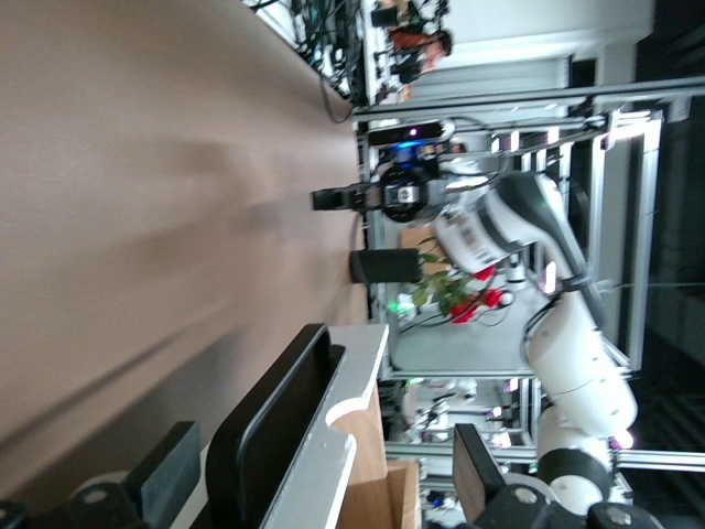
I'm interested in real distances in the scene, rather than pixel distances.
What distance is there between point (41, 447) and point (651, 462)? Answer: about 178.6 centimetres
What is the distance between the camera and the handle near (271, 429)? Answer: about 21.8 centimetres
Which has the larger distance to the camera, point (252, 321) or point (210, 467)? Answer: point (252, 321)
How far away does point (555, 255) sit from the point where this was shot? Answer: about 56.9 centimetres
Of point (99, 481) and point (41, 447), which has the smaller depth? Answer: point (99, 481)
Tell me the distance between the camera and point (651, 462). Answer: about 145.0 centimetres
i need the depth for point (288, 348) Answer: about 26.9 centimetres
